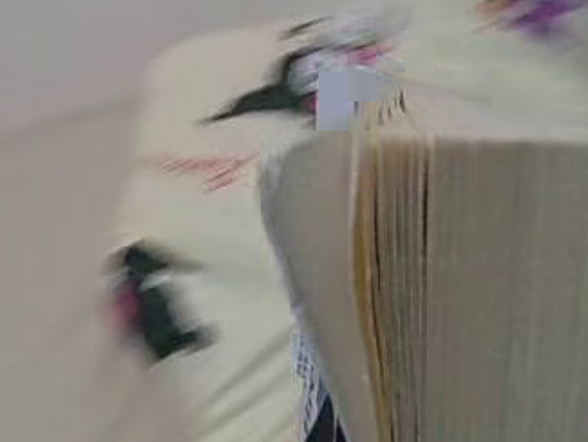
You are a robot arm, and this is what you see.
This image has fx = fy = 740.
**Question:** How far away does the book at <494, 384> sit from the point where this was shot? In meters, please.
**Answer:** about 0.062 meters

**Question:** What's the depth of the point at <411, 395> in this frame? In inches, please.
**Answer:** about 2.5 inches

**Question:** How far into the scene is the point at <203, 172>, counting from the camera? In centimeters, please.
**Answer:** about 72.9 centimeters

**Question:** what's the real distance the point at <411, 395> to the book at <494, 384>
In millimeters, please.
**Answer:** about 7 millimeters

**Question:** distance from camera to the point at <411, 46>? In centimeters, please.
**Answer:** about 79.7 centimeters

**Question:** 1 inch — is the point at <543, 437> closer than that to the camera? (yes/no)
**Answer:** no

